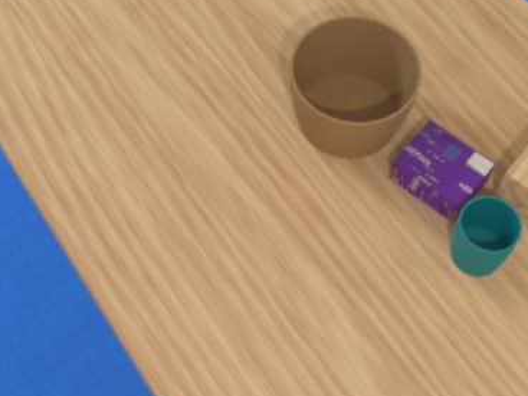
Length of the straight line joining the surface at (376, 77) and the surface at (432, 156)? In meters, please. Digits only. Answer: 0.111
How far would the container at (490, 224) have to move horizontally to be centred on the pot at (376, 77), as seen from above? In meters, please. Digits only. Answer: 0.175
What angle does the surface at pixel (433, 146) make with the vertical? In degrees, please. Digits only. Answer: 90
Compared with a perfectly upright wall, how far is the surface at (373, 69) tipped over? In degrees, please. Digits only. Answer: 11
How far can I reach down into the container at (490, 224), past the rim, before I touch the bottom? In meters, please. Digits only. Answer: 0.050
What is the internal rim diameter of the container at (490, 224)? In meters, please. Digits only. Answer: 0.048
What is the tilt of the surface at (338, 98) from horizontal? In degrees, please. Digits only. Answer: 0
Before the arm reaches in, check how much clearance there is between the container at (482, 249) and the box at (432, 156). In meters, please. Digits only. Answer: 0.007
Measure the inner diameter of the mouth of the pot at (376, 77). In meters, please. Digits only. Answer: 0.110
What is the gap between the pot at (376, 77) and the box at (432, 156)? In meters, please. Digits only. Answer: 0.016
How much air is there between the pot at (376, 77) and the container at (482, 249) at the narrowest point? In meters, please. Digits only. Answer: 0.093
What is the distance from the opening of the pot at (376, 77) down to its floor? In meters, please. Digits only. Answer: 0.074
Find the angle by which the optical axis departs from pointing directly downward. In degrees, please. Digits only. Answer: 27
